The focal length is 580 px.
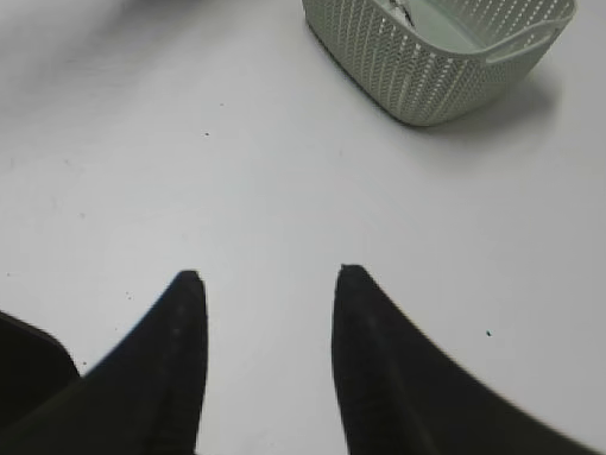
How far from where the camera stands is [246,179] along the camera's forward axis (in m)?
0.42

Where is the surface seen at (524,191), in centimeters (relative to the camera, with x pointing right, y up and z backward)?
(16.4, 2.7, -44.1)

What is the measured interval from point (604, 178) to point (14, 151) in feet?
1.44

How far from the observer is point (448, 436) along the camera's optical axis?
6.8cm

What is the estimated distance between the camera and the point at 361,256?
395 millimetres

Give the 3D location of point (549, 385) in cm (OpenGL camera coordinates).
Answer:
(14.6, -9.3, -36.1)

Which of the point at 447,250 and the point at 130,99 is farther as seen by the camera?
the point at 130,99

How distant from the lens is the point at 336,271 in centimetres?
38.7

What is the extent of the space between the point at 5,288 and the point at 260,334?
16.0 cm

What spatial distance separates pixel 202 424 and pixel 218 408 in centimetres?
1.2

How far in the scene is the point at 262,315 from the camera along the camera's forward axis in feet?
1.20

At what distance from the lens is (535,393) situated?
14.08 inches

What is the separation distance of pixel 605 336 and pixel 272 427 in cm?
21.8

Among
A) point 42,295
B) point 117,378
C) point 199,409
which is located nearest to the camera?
point 117,378

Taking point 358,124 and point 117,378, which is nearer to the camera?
point 117,378

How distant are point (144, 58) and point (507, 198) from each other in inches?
12.18

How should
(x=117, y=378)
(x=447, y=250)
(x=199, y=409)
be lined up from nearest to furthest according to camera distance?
(x=117, y=378) < (x=199, y=409) < (x=447, y=250)

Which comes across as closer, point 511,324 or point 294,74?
point 511,324

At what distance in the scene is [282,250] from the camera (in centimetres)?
39.1

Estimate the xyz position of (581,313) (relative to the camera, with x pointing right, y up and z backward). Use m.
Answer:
(0.179, -0.055, -0.390)

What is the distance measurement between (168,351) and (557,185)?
0.42 metres

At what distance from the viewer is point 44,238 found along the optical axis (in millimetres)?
378

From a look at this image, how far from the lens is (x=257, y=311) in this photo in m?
0.37
